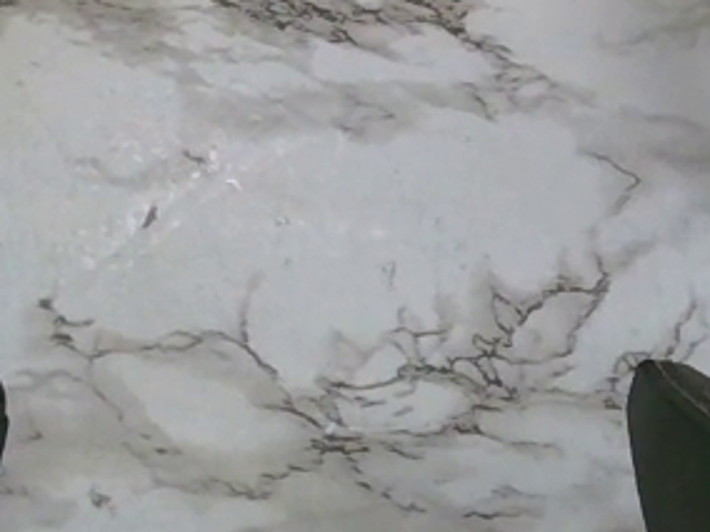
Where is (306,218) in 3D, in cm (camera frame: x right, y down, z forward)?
(-1.3, -1.2, 28.4)

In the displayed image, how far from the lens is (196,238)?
28.6cm

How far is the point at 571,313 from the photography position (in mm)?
280

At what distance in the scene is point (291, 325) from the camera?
0.284 meters

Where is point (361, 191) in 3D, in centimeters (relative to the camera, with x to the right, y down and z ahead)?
(0.2, -2.0, 28.4)

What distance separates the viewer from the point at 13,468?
286 mm

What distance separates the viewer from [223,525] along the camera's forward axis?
0.928 ft

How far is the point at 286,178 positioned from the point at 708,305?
0.376 ft

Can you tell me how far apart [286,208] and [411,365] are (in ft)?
0.172

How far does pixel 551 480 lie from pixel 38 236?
0.488 ft

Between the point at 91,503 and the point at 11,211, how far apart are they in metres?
0.080

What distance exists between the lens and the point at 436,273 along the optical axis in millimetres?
282

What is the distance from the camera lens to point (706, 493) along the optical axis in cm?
11.8

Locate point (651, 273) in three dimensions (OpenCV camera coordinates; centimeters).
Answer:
(7.7, 0.2, 28.0)

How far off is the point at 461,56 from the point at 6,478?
0.535ft

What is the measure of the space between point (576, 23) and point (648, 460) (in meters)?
0.169

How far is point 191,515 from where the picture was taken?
0.930ft

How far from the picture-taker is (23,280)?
0.943 ft
